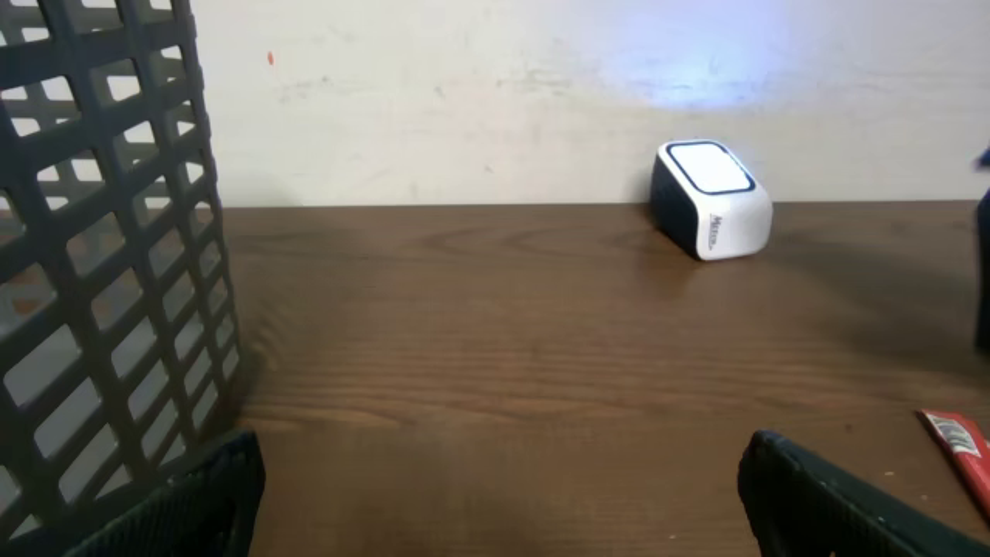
(1) how far is the red wrapper seen at (x=956, y=432) in front of gripper along the direction its pointing
In cm, please. Roughly is fine. Return JSON.
Solution: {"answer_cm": 17}
(2) In this picture, the red wrapper seen at (x=956, y=432) is left of the gripper or right? Return JSON.
Solution: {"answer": "right"}
